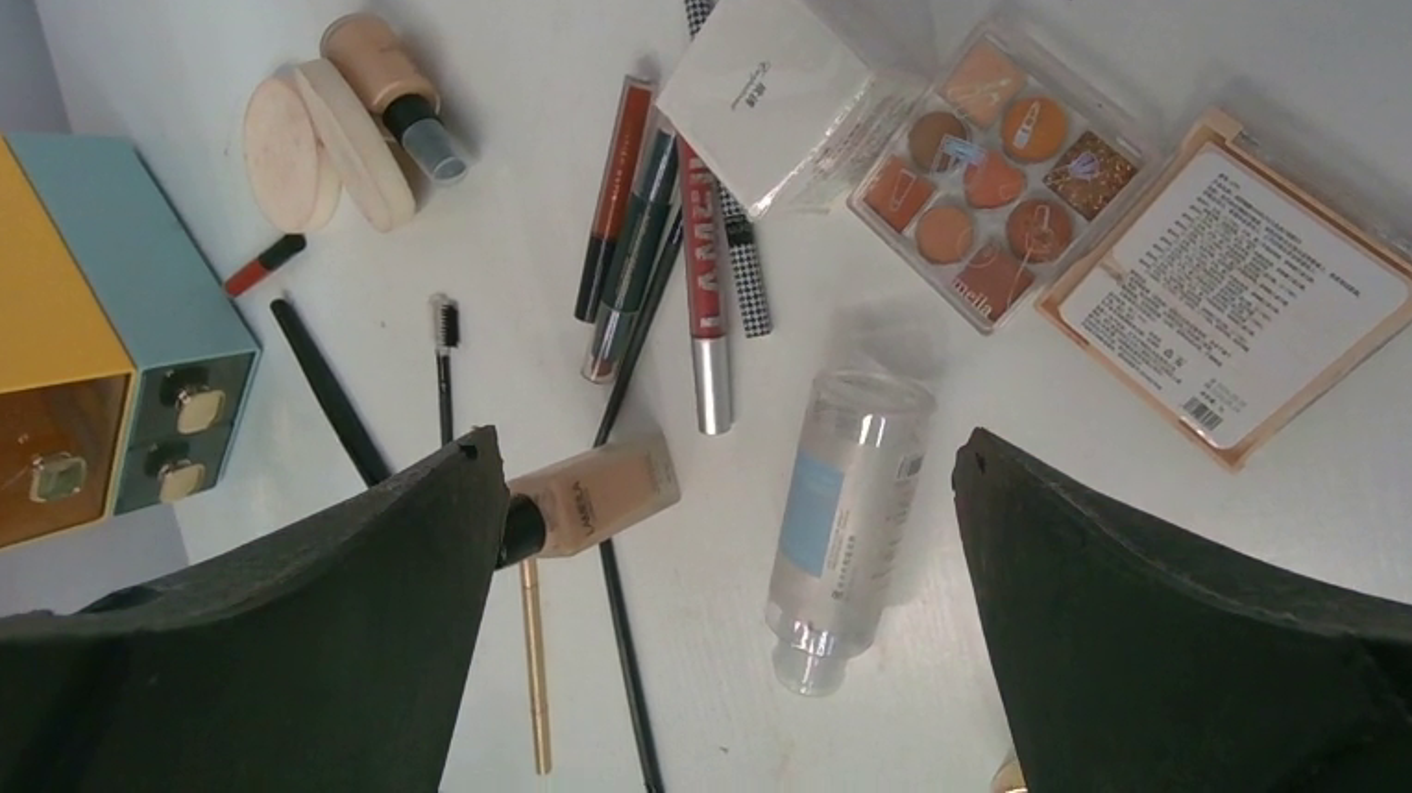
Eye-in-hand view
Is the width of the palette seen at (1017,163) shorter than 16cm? yes
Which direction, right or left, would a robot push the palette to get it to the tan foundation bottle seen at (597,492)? left
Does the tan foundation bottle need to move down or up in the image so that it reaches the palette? up
